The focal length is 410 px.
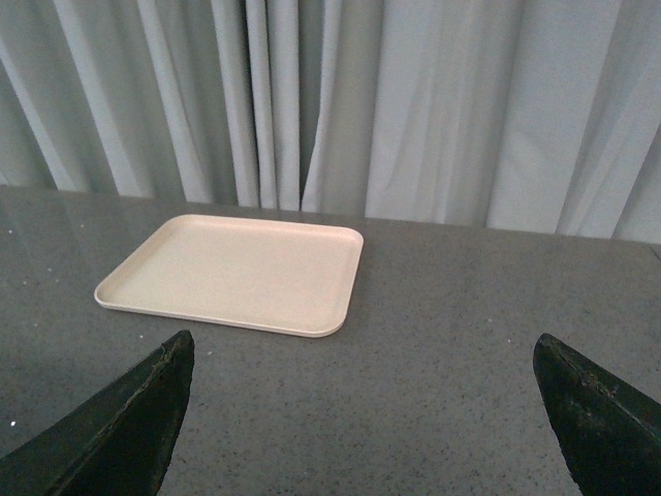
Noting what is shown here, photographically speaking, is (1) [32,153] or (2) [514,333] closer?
(2) [514,333]

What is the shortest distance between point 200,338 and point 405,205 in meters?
0.370

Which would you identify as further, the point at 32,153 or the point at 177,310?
the point at 32,153

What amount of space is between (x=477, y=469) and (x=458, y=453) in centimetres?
1.8

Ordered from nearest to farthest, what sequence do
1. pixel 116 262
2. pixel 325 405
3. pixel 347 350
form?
pixel 325 405 → pixel 347 350 → pixel 116 262

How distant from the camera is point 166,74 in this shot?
60.5 cm

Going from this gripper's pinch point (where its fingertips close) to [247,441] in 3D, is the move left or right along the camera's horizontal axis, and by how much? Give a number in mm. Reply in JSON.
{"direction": "left", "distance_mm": 77}

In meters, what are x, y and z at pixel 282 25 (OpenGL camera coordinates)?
(-0.063, 0.299, -0.536)

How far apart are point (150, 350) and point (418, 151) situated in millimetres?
432

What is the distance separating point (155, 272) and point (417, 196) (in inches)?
15.54

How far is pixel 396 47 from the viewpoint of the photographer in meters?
0.519

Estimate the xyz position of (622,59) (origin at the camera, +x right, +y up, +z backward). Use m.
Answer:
(0.338, 0.225, -0.473)

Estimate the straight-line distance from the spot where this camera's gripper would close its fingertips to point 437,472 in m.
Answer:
0.275

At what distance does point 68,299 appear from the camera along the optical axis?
1.643 feet

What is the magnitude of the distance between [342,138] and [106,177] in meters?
0.468

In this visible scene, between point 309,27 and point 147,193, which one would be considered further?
point 147,193

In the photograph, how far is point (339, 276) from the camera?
1.767 ft

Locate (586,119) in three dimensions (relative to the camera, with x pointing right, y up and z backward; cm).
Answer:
(31.5, 16.5, -50.3)

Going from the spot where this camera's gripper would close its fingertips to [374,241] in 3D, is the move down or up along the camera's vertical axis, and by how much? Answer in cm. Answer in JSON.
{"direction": "up", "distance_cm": 4.0}

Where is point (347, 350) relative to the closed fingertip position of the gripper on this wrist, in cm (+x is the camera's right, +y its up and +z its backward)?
(0.9, -7.9, -32.7)

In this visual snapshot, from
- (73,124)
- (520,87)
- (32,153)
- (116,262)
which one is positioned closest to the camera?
(520,87)

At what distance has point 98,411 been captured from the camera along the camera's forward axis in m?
0.070

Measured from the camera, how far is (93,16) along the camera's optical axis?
595mm

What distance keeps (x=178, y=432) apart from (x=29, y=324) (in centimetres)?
48.3

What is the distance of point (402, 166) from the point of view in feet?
2.000

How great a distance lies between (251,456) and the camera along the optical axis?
0.331m

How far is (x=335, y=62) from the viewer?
1.793ft
